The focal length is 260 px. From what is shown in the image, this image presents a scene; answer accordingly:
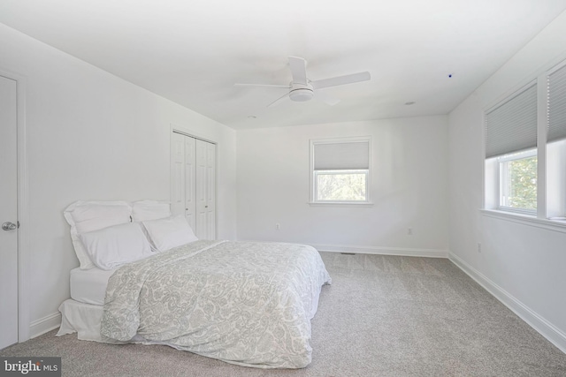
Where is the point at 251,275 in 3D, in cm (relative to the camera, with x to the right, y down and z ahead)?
(-24, 67, 201)

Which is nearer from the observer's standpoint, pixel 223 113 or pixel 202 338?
pixel 202 338

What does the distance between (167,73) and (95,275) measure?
2101mm

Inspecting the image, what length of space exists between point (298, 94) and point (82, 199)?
2351 millimetres

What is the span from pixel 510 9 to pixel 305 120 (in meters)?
3.21

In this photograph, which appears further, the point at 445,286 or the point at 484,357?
the point at 445,286

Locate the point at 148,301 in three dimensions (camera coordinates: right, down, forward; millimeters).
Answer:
(-1046, 878, 2047)

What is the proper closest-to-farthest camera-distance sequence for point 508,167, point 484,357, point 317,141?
point 484,357
point 508,167
point 317,141

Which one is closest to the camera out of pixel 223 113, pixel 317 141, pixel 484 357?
pixel 484 357

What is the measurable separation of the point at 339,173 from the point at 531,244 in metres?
3.08

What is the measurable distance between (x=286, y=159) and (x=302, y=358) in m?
3.96

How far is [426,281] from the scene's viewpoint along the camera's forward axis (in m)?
3.39

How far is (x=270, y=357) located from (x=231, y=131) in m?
4.40

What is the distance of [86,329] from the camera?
218 cm

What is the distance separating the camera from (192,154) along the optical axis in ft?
14.0

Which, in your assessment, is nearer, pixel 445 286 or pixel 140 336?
pixel 140 336

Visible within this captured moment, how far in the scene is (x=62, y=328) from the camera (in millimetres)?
2254

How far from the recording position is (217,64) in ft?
8.60

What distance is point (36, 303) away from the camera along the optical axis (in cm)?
223

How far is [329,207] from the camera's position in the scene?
5.08 metres

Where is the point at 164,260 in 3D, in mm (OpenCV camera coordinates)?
(-1044, 642, 2334)

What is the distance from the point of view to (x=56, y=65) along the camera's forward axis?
7.78ft

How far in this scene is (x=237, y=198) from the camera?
5641 mm
